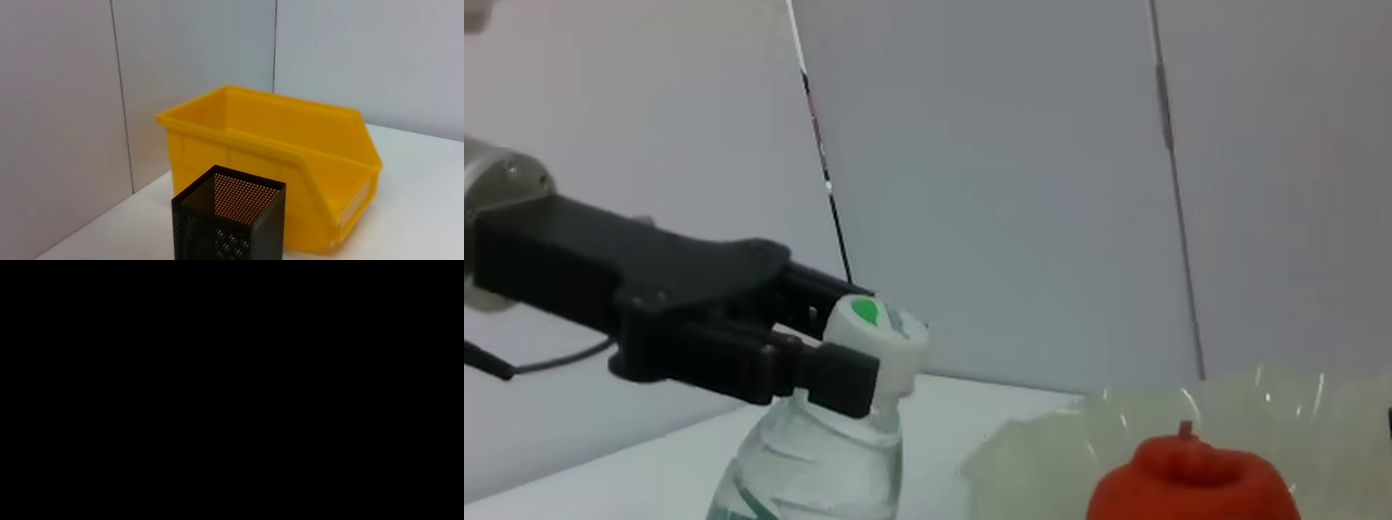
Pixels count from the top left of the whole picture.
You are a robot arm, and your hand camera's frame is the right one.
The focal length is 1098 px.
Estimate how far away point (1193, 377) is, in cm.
68.5
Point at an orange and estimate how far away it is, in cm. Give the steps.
Location: (1187, 500)
Endpoints: (1086, 511), (1279, 471)
Size in the image = √((1279 - 1086)² + (511 - 471)²) = 197 px
True size ≈ 7.8 cm
Depth = focal length × true size / size in the image = 1098 × 7.8 / 197 = 43.5 cm
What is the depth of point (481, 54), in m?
0.817
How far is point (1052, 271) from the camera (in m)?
0.766
